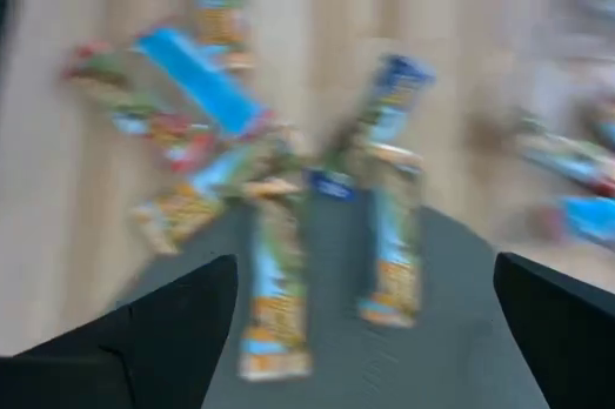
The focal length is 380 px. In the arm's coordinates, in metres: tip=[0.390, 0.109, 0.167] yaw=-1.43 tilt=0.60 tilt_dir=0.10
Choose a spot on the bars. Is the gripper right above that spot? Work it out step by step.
Bars: pixel (395, 259)
Where the gripper would land: (349, 293)
Offset right in the picture ≈ 0.032 m
Offset up in the picture ≈ 0.024 m
Picture right, in the arm's axes = (cos(yaw), sin(yaw)) = (cos(-1.43), sin(-1.43)) = (0.140, -0.990)
Picture up, in the arm's axes = (-sin(yaw), cos(yaw)) = (0.990, 0.140)
Move = offset right × picture right + offset up × picture up = 0.032 × (0.140, -0.990) + 0.024 × (0.990, 0.140) = (0.028, -0.028) m
Target = tip + move = (0.390, 0.109) + (0.028, -0.028) = (0.418, 0.081) m
Distance to move = √(0.028² + (-0.028)²) = 0.040 m
Lined up (within 0.02 m)? 0.040 ≥ 0.02, so no
